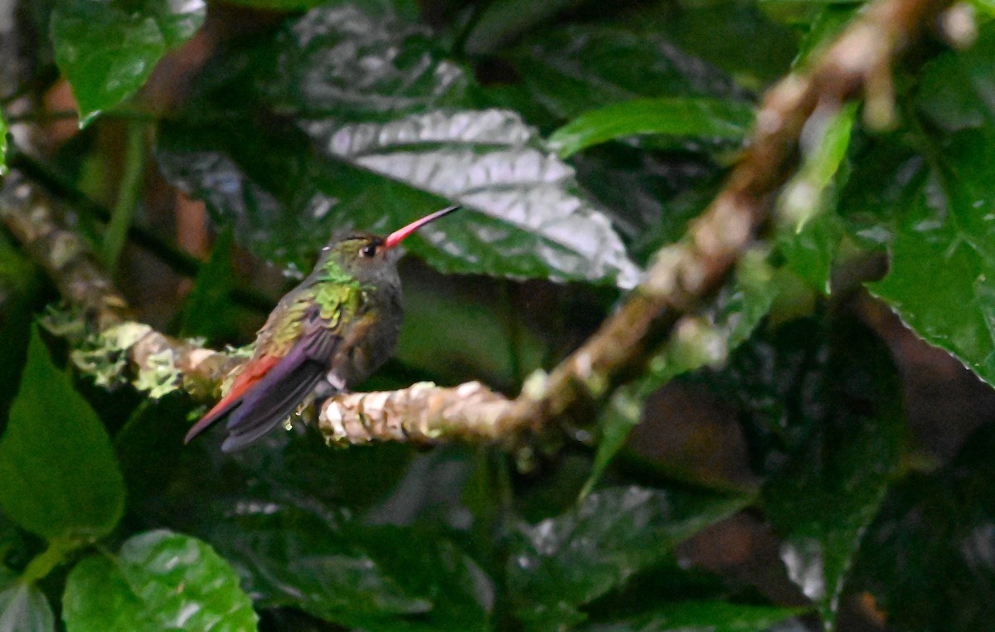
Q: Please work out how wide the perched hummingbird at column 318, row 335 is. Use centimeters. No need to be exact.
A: 3 centimeters, roughly.
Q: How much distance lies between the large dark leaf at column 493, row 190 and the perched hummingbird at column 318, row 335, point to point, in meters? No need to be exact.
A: Roughly 0.08 meters in a straight line.
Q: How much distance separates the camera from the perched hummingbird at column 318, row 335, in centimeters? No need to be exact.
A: The depth is 41 centimeters.
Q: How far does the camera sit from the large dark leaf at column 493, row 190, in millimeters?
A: Close to 458 millimeters.
